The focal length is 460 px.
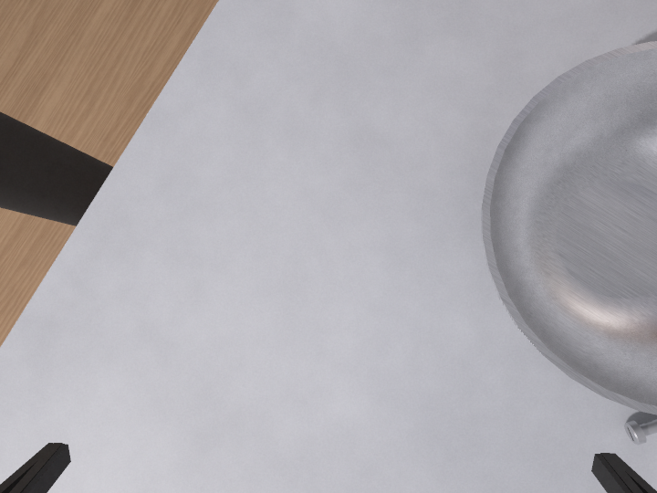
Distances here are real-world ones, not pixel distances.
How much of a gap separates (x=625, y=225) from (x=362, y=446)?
0.162 metres

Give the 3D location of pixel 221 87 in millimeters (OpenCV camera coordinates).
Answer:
(-60, -89, 255)

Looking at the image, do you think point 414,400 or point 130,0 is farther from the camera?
point 130,0

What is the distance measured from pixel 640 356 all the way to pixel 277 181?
0.607 ft

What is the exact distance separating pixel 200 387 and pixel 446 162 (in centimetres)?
17.1

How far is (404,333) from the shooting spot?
0.224 metres

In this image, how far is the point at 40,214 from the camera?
0.500 m

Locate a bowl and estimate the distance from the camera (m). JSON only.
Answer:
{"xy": [583, 224], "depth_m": 0.215}

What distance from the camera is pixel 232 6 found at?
0.260m

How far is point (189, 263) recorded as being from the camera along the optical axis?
0.244 metres

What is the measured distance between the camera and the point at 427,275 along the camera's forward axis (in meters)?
0.226

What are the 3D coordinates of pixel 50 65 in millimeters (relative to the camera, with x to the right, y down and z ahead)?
(-771, -502, 1266)

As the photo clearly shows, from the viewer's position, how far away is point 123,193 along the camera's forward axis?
10.05 inches

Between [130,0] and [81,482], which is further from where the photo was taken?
[130,0]

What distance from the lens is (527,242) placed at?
214 millimetres

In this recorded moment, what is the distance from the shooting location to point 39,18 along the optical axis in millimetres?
1290

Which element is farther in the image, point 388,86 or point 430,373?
point 388,86

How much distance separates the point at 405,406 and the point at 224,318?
0.101 meters
